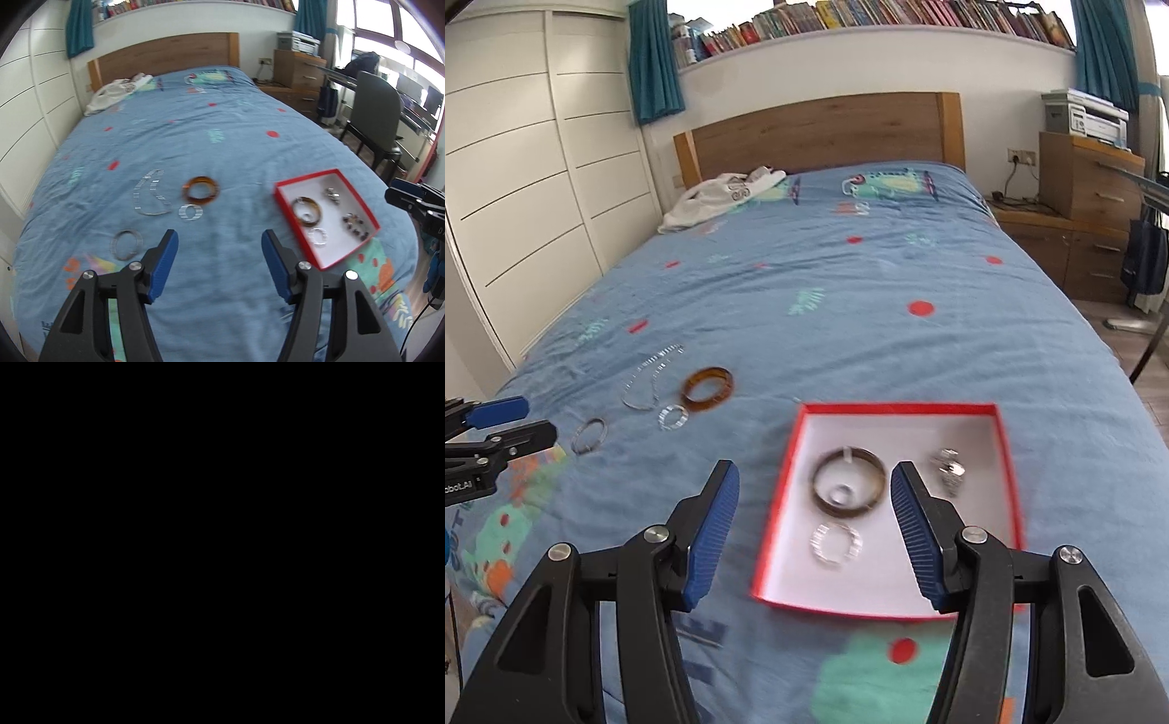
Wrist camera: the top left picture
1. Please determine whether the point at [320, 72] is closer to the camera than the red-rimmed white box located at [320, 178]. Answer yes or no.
no
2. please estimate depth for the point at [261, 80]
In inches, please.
around 66.2 in
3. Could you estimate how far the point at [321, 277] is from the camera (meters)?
around 0.062 m
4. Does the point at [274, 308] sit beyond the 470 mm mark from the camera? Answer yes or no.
no
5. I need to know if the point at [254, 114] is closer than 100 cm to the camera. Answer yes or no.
yes
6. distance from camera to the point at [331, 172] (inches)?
around 15.1 in
